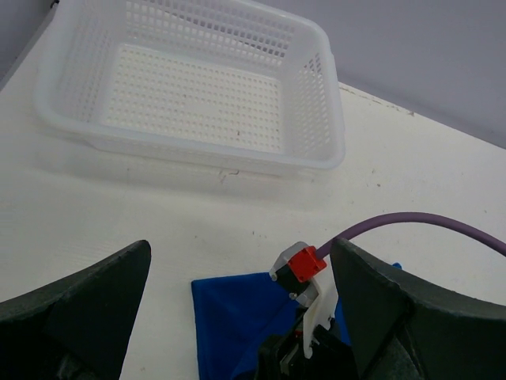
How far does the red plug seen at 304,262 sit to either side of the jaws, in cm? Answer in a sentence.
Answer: The side offset from the fingertips to the red plug seen at 304,262 works out to 4.1 cm right.
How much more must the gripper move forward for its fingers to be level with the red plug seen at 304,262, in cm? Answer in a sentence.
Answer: Along the tool axis, the red plug seen at 304,262 sits beyond the tool tip by 2.8 cm.
